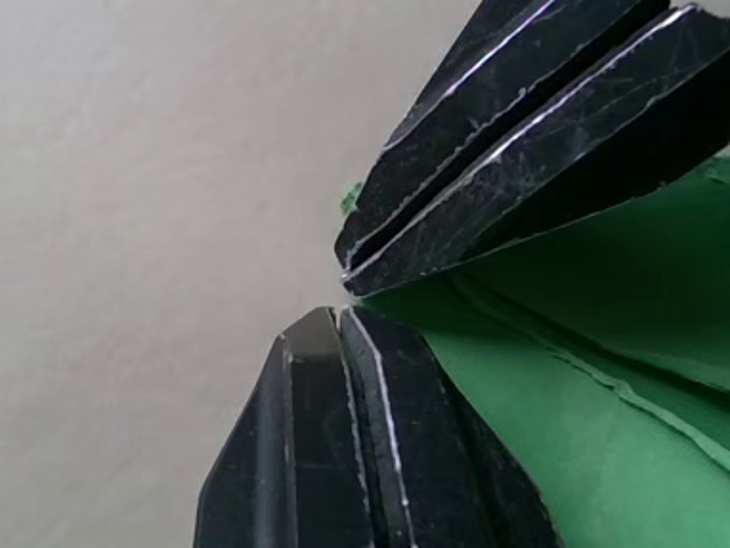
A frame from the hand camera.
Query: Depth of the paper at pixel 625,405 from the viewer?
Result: 93 millimetres.
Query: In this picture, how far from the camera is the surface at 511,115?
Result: 87 millimetres.
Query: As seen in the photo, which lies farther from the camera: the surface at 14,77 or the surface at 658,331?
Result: The surface at 14,77.
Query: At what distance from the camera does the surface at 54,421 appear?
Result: 95 millimetres.
